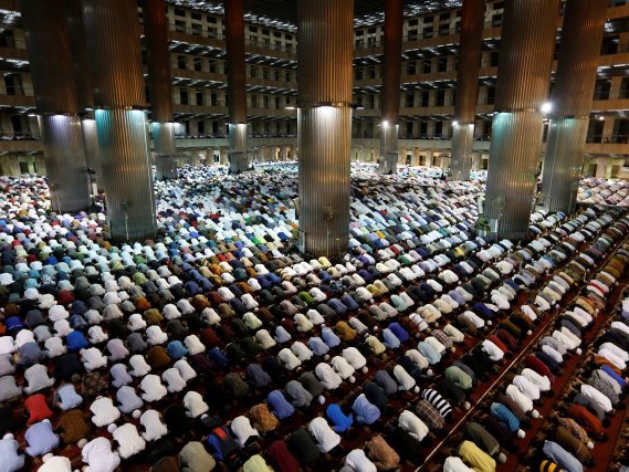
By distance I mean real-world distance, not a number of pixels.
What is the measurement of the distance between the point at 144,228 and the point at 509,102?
1545cm

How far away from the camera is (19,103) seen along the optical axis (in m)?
29.8

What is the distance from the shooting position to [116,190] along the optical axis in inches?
644

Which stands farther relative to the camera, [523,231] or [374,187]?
[374,187]

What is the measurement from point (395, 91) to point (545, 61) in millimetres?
21085

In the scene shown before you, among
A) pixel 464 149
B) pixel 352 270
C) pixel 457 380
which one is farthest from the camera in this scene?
pixel 464 149

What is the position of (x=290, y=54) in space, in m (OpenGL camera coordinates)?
(-2.57, 19.35, -44.06)

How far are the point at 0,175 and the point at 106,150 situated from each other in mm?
23618

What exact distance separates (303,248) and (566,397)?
9.72 metres

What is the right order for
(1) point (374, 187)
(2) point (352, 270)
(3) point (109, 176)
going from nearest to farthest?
(2) point (352, 270) → (3) point (109, 176) → (1) point (374, 187)

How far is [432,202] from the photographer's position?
23.4 m

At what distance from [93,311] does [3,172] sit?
99.6ft

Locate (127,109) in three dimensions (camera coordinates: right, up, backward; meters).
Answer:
(-7.09, 4.79, -15.81)

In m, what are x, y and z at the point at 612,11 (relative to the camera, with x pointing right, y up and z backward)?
(20.48, 15.39, -27.87)

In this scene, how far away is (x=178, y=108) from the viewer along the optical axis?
40.7 m

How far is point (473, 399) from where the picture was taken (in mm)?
7919

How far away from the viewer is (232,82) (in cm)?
3452

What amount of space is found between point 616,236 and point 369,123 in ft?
122

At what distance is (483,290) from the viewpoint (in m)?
11.9

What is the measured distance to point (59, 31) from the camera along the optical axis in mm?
20147

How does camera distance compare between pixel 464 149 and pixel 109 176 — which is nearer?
pixel 109 176

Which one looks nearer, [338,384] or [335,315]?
[338,384]

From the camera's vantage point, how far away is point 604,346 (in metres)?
8.67
